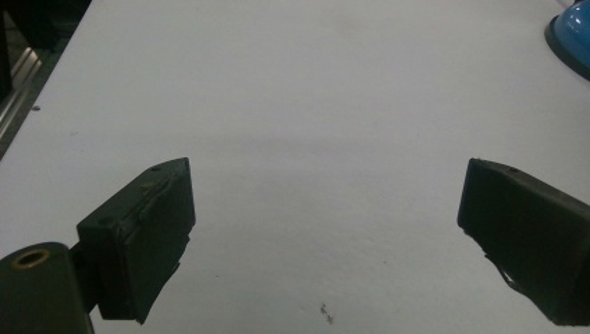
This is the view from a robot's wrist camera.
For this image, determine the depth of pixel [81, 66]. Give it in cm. 19.2cm
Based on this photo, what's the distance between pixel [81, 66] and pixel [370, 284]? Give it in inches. 8.4in
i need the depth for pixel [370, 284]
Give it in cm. 13.2cm
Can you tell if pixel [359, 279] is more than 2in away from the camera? yes
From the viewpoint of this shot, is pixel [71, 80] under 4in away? no
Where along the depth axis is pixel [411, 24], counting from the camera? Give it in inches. 11.1in
